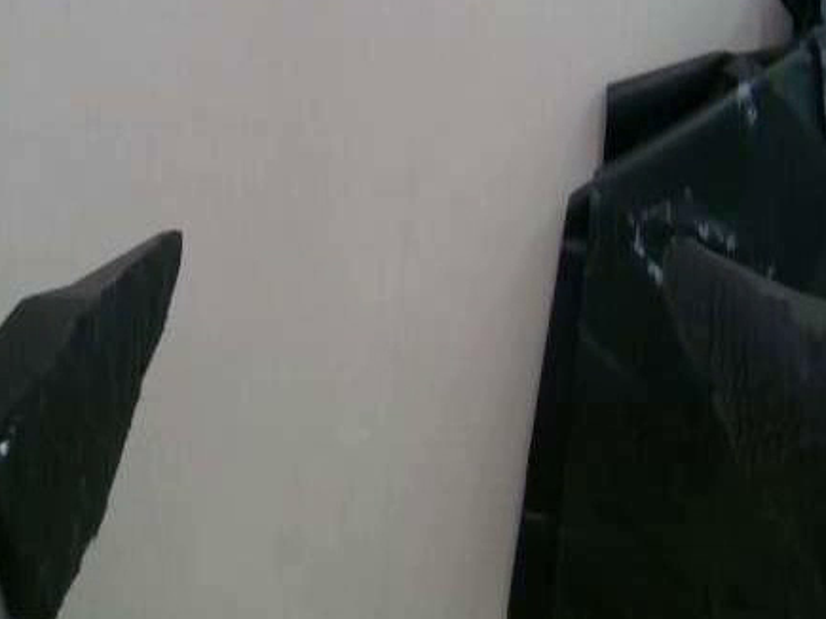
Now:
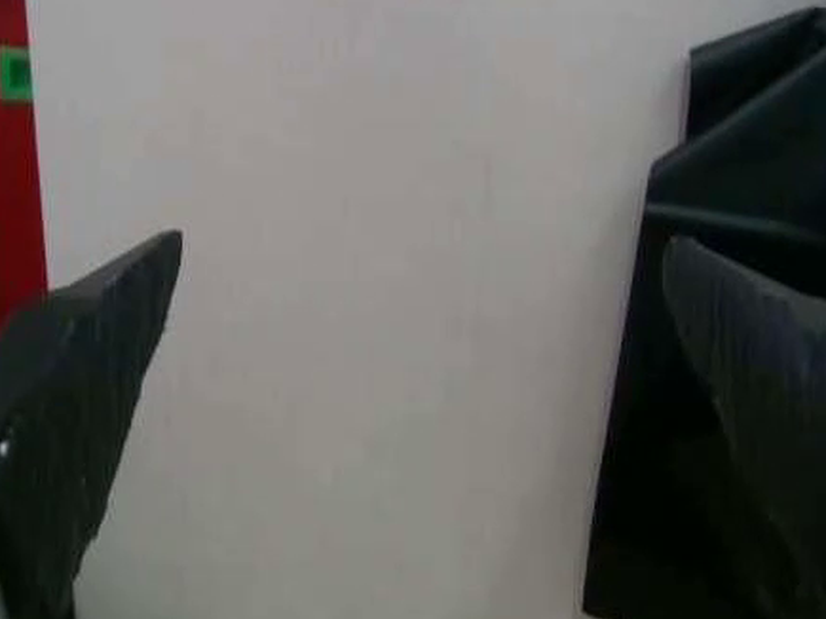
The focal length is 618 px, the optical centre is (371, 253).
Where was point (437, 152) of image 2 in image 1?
[357, 176]
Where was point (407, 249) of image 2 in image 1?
[326, 273]
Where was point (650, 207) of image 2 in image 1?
[571, 232]
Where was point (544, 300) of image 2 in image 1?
[464, 328]
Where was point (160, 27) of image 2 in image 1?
[68, 34]
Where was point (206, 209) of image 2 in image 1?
[117, 227]
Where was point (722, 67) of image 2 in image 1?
[637, 103]
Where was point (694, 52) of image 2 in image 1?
[610, 87]
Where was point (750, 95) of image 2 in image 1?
[664, 131]
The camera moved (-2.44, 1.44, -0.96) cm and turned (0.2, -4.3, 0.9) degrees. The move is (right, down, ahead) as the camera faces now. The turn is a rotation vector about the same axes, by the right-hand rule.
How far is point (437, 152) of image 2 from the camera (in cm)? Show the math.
Match in image 1: (357, 176)
Lens distortion: small, but non-square pixels can throw off triangulation
Estimated depth ≈ 42.8 cm
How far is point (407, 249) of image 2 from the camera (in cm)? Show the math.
Match in image 1: (326, 273)
Lens distortion: small
Corrected for the turn = (326, 273) rotated by (-0.2, 4.3, -0.9) degrees = (373, 275)
Parallax in x = 373 - 407 = -34 px
Pixels from centre = 373 - 371 = 2 px
Depth = (focal length * move right - pixels from centre * move ahead) / parallax = (618 * (-2.44) - 2 * (-0.96)) / (-34) = (-1507.92 - (-1.92)) / (-34) = -1506 / (-34) = 44.3 cm
